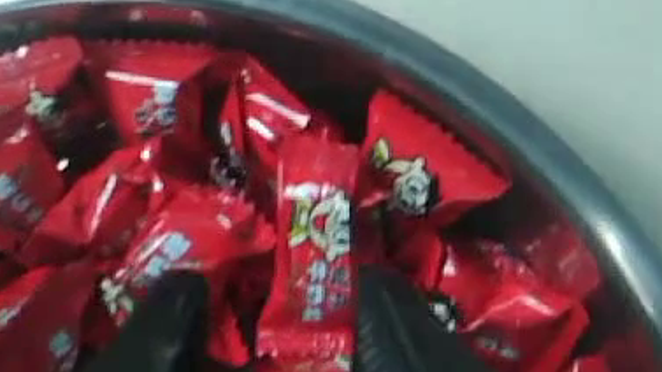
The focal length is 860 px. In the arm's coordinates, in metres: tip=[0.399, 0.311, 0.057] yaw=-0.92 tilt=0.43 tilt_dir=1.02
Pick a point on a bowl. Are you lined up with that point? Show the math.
Bowl: at (341, 50)
Spot straight below the gripper: (314, 281)
Offset right in the picture ≈ 0.005 m
Offset up in the picture ≈ 0.044 m
Picture right, in the arm's axes = (cos(yaw), sin(yaw)) = (cos(-0.92), sin(-0.92)) = (0.606, -0.796)
Picture up, in the arm's axes = (-sin(yaw), cos(yaw)) = (0.796, 0.606)
Move = offset right · picture right + offset up · picture up = 0.005 · (0.606, -0.796) + 0.044 · (0.796, 0.606) = (0.038, 0.023) m
Target = tip + move = (0.399, 0.311) + (0.038, 0.023) = (0.437, 0.334) m
Length of the move = √(0.038² + 0.023²) = 0.044 m
Lined up (within 0.02 m)? 0.044 ≥ 0.02, so no
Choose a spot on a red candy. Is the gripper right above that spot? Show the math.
Red candy: at (434, 179)
Spot straight below the gripper: (314, 281)
Offset right in the picture ≈ 0.022 m
Offset up in the picture ≈ 0.019 m
Picture right, in the arm's axes = (cos(yaw), sin(yaw)) = (cos(-0.92), sin(-0.92)) = (0.606, -0.796)
Picture up, in the arm's axes = (-sin(yaw), cos(yaw)) = (0.796, 0.606)
Move = offset right · picture right + offset up · picture up = 0.022 · (0.606, -0.796) + 0.019 · (0.796, 0.606) = (0.028, -0.006) m
Target = tip + move = (0.399, 0.311) + (0.028, -0.006) = (0.427, 0.305) m
Length of the move = √(0.028² + (-0.006)²) = 0.029 m
Lined up (within 0.02 m)? 0.029 ≥ 0.02, so no
